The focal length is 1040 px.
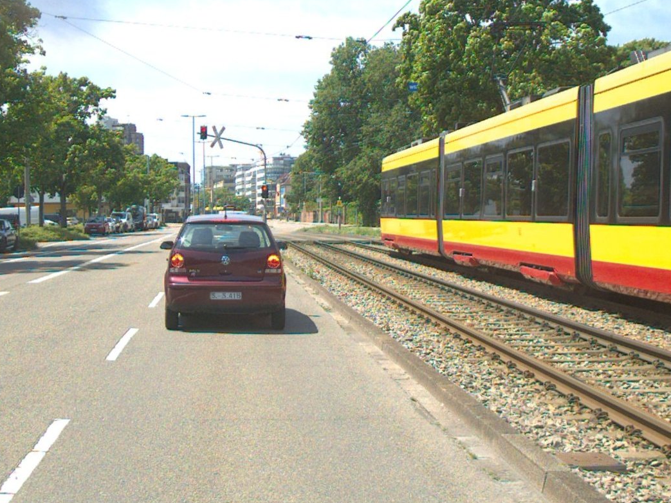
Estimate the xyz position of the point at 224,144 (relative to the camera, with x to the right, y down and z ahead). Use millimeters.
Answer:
(-6485, -5942, 60003)

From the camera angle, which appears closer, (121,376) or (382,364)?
(121,376)

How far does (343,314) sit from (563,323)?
11.1ft

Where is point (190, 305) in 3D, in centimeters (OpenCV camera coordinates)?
(-182, 65, 1297)

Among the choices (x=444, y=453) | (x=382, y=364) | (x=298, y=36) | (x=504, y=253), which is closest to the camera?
(x=444, y=453)

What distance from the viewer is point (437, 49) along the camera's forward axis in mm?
50678

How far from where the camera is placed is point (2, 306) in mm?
16547

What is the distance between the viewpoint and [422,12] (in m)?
53.4

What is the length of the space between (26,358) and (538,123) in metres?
11.2

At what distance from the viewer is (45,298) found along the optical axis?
18.0 metres

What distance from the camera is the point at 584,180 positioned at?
53.3ft

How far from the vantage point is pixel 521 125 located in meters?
20.0

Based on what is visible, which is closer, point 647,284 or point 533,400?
point 533,400

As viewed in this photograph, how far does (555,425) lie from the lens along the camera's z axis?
7548 millimetres

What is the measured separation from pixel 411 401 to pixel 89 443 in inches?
114

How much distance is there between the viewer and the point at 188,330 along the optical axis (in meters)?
13.4

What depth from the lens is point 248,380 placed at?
954 cm

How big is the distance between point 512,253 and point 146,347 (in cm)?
1047

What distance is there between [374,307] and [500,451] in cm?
1016

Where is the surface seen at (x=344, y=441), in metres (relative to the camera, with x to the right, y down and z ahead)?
(0.06, 1.24, 7.18)

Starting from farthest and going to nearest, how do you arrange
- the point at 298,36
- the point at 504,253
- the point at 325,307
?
1. the point at 298,36
2. the point at 504,253
3. the point at 325,307

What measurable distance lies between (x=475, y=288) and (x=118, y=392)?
44.5 ft

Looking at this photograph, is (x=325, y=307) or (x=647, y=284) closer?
(x=647, y=284)
